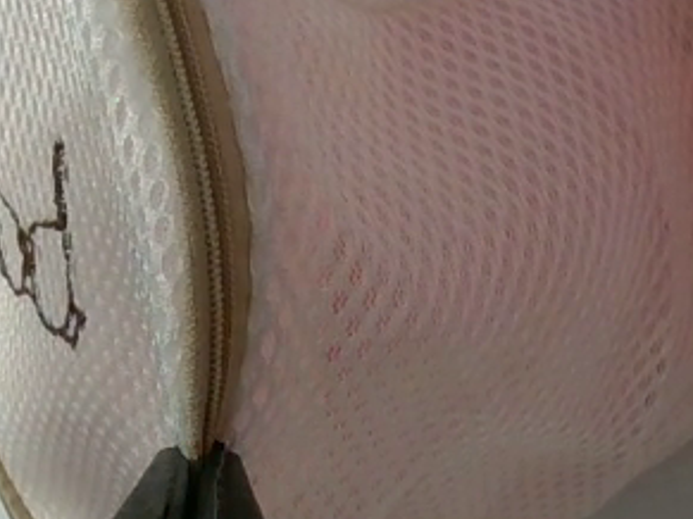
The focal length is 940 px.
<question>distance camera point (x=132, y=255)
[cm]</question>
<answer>Roughly 14.2 cm.</answer>
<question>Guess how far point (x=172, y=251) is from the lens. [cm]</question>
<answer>It's roughly 13.3 cm from the lens.</answer>
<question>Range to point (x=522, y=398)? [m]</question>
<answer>I'd estimate 0.185 m.</answer>
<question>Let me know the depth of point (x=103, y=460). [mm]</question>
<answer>161 mm or so.</answer>
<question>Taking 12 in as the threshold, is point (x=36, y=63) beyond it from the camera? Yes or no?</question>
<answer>No</answer>
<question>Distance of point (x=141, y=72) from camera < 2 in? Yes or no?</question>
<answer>No</answer>
